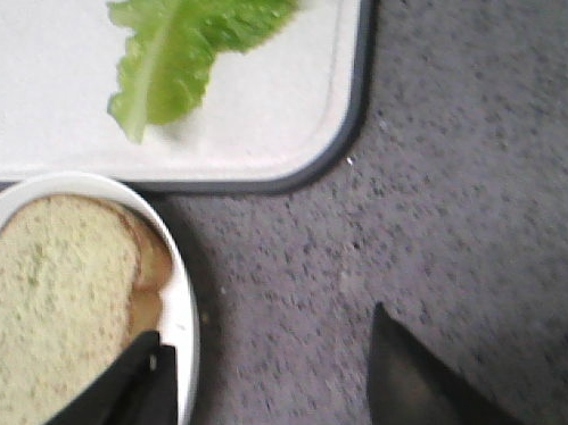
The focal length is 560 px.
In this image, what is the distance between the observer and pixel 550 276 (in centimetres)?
20.7

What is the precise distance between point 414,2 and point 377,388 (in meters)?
0.213

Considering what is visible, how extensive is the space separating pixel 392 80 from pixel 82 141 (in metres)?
0.173

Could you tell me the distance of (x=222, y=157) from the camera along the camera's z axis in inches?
10.69

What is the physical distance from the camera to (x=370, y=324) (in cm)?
22.5

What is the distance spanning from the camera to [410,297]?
0.730 feet

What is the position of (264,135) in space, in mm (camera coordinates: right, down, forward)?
(-9, -37, 267)

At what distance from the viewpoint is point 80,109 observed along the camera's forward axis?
1.063ft

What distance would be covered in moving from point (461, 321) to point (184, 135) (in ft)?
0.523

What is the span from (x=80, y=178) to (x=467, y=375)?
7.89 inches

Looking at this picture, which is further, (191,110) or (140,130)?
(191,110)

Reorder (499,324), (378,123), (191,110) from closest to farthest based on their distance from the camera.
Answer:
(499,324)
(378,123)
(191,110)

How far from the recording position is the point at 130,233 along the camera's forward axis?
256 millimetres

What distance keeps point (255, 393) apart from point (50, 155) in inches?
7.32

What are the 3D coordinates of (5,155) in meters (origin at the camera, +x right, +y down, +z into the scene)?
(-0.169, -0.035, 0.335)

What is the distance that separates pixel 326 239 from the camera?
0.801ft

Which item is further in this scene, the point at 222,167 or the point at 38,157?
the point at 38,157

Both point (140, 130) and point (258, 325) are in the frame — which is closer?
point (258, 325)

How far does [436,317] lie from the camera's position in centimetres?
21.6

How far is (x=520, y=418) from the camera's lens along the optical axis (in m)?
0.195

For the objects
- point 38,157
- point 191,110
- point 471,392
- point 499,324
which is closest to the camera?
point 471,392

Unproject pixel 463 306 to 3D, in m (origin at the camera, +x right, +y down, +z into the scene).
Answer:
(0.067, 0.035, 0.214)
